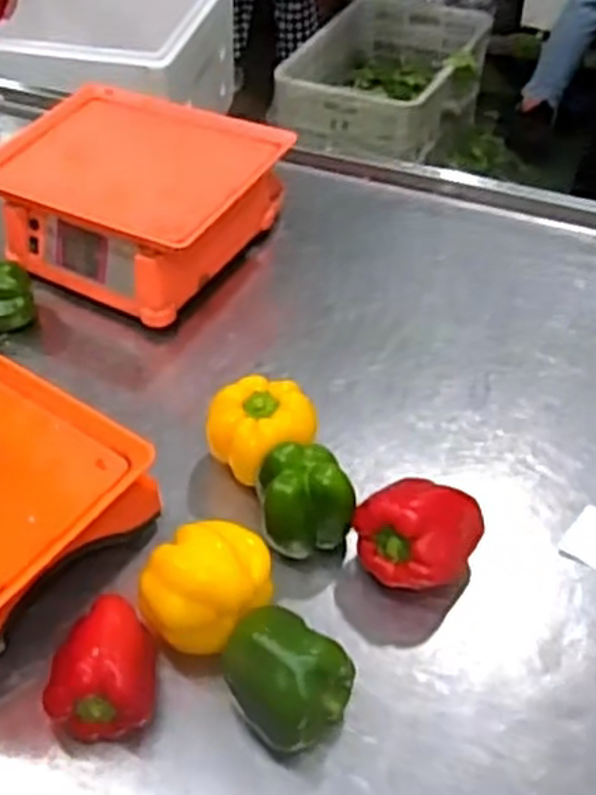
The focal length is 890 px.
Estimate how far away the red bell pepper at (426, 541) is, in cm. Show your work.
Edge pixels: (353, 529), (484, 529)
Actual size ≈ 10.6 cm
Apparent size = 484 - 353 = 131 px
Distance from the camera = focal length · actual size / apparent size = 890 · 10.6 / 131 = 72.0 cm
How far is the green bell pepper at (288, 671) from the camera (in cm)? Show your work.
Edge pixels: (235, 628), (337, 730)
Actual size ≈ 10.5 cm
Apparent size = √((337 - 235)² + (730 - 628)²) = 144 px
Distance from the camera = focal length · actual size / apparent size = 890 · 10.5 / 144 = 64.9 cm
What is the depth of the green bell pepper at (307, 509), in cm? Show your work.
Edge pixels: (307, 443), (307, 560)
Actual size ≈ 10.0 cm
Apparent size = 560 - 443 = 117 px
Distance from the camera = focal length · actual size / apparent size = 890 · 10.0 / 117 = 76.1 cm
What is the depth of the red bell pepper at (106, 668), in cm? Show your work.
Edge pixels: (106, 593), (106, 742)
Actual size ≈ 11.3 cm
Apparent size = 742 - 593 = 149 px
Distance from the camera = focal length · actual size / apparent size = 890 · 11.3 / 149 = 67.5 cm
